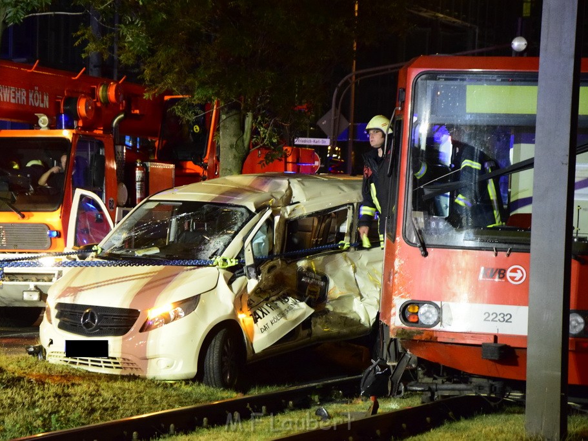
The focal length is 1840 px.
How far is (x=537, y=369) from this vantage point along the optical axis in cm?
1222

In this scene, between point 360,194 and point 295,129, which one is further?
point 295,129

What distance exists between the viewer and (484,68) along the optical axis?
13.8 m

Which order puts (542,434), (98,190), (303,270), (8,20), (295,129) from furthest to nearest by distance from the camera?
(295,129) > (98,190) > (303,270) > (8,20) > (542,434)

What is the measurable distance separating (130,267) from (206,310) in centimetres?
150

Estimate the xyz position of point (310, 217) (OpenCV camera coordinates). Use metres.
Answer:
(0.17, -0.03, 19.39)

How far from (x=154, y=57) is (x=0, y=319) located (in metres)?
5.76

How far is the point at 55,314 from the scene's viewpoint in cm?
1645

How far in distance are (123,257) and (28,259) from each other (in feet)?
3.26

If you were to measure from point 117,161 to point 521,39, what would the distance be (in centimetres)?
1061

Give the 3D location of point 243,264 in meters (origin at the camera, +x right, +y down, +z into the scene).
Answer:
(-0.47, 0.41, 17.05)

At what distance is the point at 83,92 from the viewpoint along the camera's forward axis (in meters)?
25.3

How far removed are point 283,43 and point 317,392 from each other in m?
11.4

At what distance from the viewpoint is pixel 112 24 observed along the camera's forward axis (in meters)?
60.8

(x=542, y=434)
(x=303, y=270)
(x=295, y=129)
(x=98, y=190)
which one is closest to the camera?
(x=542, y=434)

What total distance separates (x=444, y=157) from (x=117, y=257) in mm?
5157

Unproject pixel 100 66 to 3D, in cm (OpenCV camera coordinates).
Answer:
(-688, -545, 6523)

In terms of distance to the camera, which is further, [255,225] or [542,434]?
[255,225]

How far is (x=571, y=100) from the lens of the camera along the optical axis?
38.8 feet

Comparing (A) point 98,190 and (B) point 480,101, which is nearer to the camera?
(B) point 480,101

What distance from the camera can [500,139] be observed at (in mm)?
13778

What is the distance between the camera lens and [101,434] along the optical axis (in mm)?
12817

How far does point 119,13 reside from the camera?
74.2 ft
